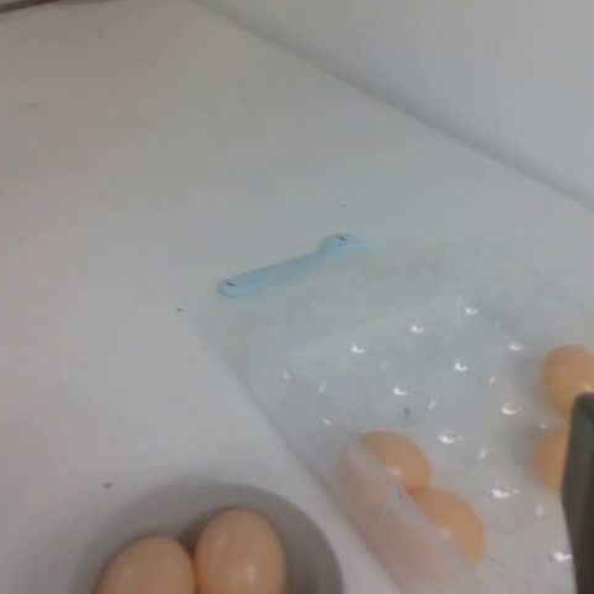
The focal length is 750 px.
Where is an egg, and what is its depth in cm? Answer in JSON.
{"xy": [239, 553], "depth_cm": 33.9}
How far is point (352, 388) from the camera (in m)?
0.504
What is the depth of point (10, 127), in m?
0.752
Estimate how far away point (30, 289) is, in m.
0.549
